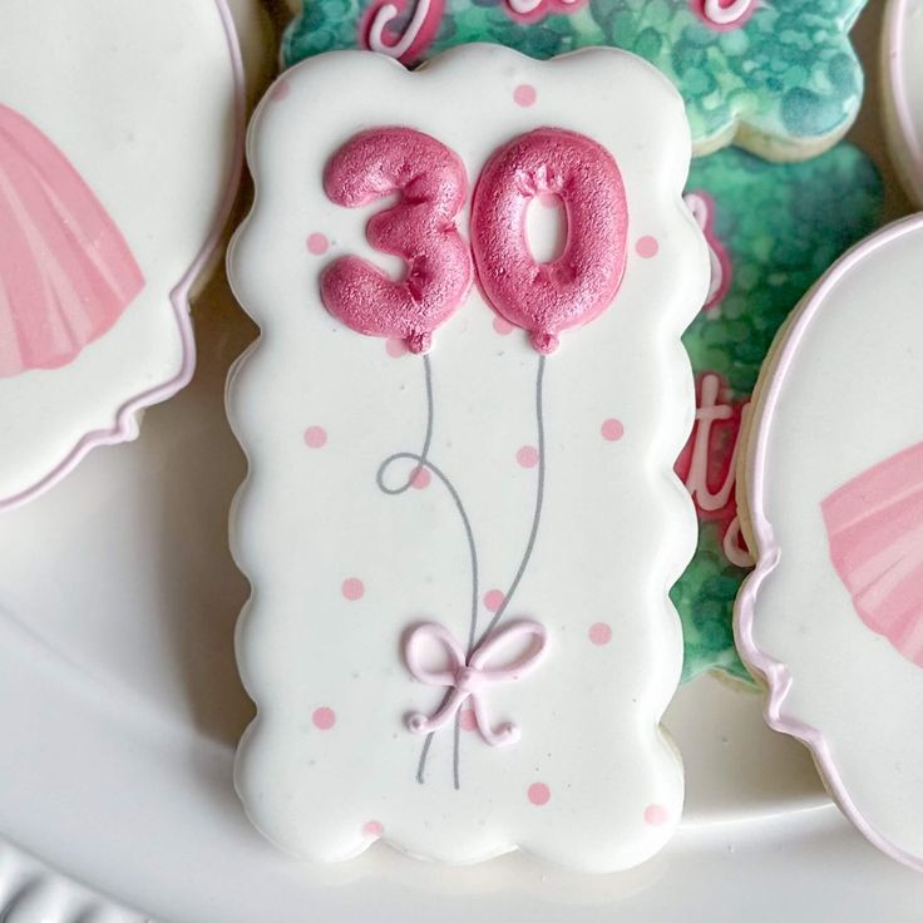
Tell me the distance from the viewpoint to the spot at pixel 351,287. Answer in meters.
That's 0.224 metres.
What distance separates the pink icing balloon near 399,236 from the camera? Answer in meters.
It's roughly 0.224 metres from the lens.
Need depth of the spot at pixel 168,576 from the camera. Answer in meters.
Around 0.248 metres.
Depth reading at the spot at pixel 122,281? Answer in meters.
0.233 metres from the camera.
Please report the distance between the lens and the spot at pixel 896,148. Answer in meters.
The depth is 0.239 metres.
